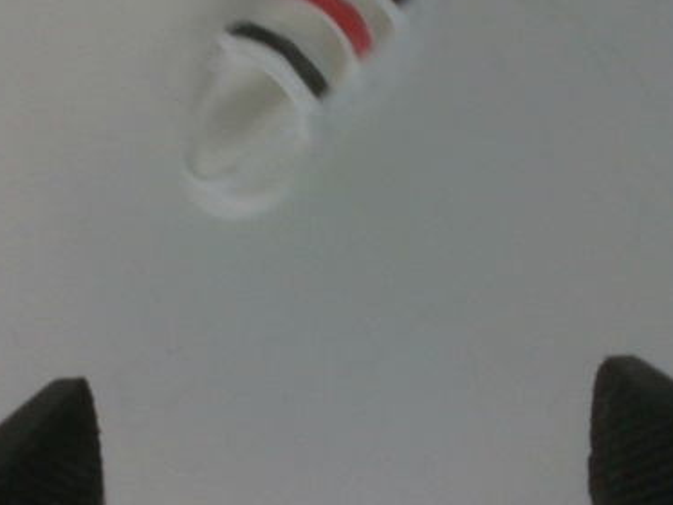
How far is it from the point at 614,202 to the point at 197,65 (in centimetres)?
16.2

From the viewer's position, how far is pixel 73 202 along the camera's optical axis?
32.3 cm

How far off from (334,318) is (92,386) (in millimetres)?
103

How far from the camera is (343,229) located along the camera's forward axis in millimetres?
307

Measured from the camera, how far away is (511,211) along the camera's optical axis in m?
0.29

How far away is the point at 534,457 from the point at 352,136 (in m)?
0.14

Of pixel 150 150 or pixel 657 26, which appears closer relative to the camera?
pixel 657 26

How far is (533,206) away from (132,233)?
0.502 feet

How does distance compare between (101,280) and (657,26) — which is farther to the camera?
(101,280)

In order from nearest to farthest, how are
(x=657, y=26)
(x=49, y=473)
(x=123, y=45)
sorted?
(x=49, y=473)
(x=657, y=26)
(x=123, y=45)

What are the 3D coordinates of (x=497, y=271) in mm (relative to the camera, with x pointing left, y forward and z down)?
(-58, 298, 7)

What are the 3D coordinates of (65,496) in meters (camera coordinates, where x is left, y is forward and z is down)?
(0.034, 0.105, 0.031)

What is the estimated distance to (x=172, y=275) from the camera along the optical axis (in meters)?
0.32

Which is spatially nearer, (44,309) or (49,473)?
(49,473)

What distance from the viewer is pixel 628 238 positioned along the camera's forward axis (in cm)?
29.0

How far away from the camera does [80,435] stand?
11.0 centimetres

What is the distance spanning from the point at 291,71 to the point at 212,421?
143 mm

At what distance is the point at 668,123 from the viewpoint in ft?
0.94

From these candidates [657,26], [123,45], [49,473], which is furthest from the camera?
[123,45]

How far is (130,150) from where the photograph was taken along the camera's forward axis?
0.32m

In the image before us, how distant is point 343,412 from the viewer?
0.31 m

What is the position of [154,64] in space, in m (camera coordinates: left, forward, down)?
(0.071, 0.315, -0.073)

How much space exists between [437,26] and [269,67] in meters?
0.07
